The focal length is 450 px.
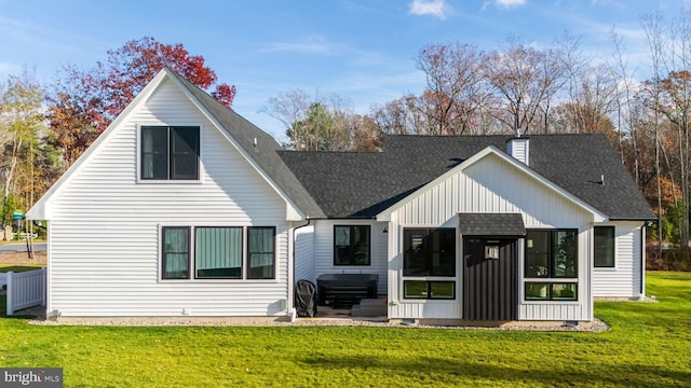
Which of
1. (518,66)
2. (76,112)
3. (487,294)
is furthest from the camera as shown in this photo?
(518,66)

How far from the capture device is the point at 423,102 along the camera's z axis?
39.1 m

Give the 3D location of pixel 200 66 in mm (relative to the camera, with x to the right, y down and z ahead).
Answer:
(-9952, -8768, 30828)

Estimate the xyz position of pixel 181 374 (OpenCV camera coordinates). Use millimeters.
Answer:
(-2811, 3108, 7730)

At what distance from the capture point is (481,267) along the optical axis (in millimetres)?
11328

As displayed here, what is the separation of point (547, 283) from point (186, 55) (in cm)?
2762

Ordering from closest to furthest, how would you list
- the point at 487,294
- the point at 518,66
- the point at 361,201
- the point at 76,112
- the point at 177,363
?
the point at 177,363
the point at 487,294
the point at 361,201
the point at 76,112
the point at 518,66

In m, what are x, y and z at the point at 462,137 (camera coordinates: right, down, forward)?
(5.02, -2.43, 19.30)

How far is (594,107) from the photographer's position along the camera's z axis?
116 feet

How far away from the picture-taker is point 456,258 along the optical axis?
37.8 feet

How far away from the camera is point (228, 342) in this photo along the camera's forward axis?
9.81 metres

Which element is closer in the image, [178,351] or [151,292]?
[178,351]

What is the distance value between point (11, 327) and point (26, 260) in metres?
18.9

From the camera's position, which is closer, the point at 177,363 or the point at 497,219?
the point at 177,363

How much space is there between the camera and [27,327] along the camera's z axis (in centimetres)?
1112

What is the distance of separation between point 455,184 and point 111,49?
2712cm

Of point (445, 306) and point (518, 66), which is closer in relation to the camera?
point (445, 306)

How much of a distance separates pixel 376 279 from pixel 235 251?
16.4 feet

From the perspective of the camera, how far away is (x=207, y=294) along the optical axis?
12.0 meters

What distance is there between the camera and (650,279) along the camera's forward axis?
67.7 feet

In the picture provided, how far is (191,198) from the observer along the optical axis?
12016 mm

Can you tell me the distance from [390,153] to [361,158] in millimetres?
1226

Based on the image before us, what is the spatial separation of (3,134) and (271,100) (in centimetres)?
2267
